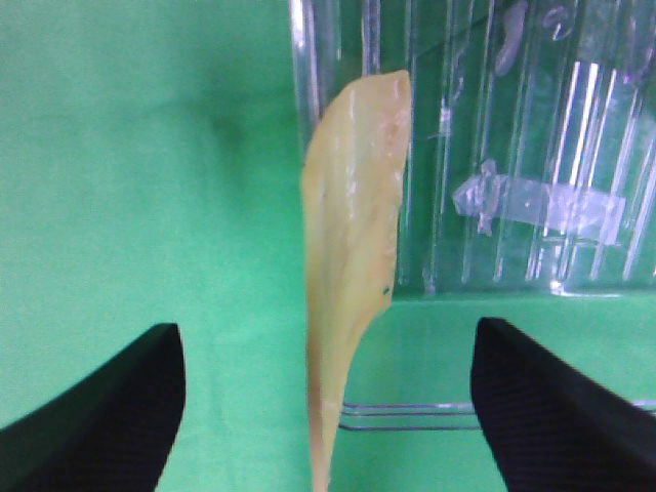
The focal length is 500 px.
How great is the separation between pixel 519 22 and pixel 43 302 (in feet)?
0.61

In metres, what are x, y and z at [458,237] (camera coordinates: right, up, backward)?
(0.045, -0.005, -0.172)

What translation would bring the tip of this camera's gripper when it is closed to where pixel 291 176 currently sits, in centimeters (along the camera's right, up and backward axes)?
(-1.1, 4.7, -4.3)

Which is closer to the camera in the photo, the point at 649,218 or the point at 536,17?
the point at 536,17

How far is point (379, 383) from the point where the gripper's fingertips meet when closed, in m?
0.10

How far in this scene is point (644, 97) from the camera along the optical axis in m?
0.15

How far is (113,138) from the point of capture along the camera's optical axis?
159 millimetres

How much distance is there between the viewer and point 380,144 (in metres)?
0.15

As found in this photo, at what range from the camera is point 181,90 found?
15.1 centimetres

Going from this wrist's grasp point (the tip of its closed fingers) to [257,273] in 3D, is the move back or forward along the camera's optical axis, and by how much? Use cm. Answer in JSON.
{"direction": "forward", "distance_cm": 6.2}

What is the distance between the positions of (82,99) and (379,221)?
0.10 m

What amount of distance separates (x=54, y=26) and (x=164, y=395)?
10.7cm

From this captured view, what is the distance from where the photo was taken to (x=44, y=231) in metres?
0.18

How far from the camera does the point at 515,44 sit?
0.463 feet

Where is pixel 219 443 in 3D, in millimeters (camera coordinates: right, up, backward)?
(-47, -98, -228)

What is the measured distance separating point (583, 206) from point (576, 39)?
5.3cm

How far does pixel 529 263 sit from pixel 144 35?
143 mm

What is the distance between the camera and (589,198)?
16.4 cm

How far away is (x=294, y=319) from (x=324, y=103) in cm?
8.4

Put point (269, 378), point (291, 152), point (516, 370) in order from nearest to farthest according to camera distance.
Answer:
point (516, 370), point (291, 152), point (269, 378)

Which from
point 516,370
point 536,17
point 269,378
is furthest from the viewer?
point 269,378

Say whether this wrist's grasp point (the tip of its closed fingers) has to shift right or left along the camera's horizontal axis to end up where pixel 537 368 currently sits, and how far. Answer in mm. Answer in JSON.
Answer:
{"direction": "right", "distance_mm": 39}

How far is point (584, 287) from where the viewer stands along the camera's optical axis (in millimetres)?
181

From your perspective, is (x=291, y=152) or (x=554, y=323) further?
(x=554, y=323)

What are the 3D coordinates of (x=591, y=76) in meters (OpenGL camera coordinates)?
(0.075, 0.042, -0.145)

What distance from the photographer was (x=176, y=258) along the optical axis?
0.18 meters

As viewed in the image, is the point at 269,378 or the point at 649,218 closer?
the point at 649,218
